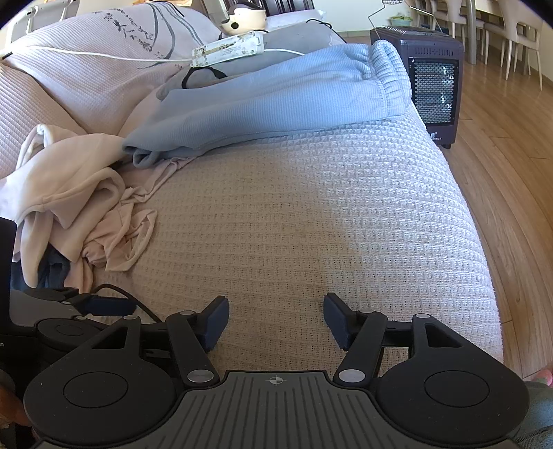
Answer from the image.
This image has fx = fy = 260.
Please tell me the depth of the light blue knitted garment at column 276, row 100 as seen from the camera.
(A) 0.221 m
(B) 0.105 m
A
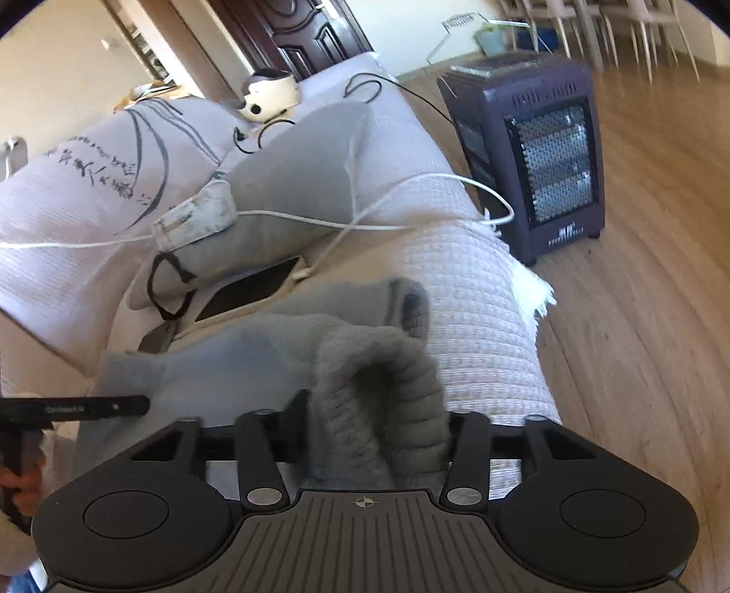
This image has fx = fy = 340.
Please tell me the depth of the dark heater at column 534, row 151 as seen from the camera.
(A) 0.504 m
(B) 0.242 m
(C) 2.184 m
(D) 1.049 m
A
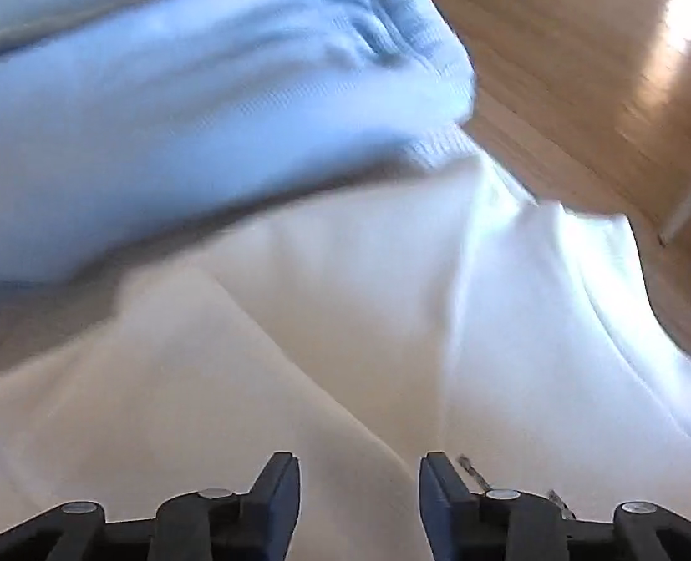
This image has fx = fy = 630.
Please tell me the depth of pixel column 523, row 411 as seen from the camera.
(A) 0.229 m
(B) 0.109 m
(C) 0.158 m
A
